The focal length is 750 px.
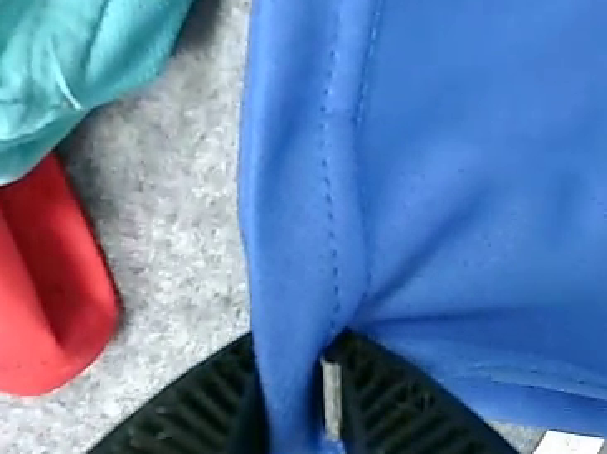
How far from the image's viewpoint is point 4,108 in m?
0.114

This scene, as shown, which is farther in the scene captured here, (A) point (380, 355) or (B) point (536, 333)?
(B) point (536, 333)

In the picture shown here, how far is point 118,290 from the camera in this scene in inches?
6.64

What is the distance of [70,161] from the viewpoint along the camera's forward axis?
0.161m

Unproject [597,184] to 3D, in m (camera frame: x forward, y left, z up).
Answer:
(0.145, -0.057, 0.008)

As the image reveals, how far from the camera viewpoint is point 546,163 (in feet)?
0.474

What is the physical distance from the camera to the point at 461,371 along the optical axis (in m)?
0.149

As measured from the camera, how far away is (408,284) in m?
0.147

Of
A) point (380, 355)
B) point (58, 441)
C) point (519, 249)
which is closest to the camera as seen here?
point (380, 355)

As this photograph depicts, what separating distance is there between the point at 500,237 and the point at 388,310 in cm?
2.6

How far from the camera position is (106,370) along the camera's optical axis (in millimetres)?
172

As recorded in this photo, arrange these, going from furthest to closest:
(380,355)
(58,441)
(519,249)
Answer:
(58,441)
(519,249)
(380,355)

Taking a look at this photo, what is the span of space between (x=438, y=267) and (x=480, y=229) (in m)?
0.011

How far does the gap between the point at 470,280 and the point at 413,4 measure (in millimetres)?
54

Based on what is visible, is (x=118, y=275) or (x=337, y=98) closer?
(x=337, y=98)

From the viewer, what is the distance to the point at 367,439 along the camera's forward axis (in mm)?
100

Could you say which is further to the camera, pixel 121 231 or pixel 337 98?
pixel 121 231

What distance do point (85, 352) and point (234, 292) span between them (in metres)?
0.033

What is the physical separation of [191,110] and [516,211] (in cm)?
6.9

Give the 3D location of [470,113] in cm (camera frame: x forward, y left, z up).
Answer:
(14.2, -3.2, 2.2)

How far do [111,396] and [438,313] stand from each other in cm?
7.8

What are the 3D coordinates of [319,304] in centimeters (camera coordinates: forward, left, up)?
(13.4, -0.3, -1.4)

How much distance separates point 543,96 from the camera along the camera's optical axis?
141mm
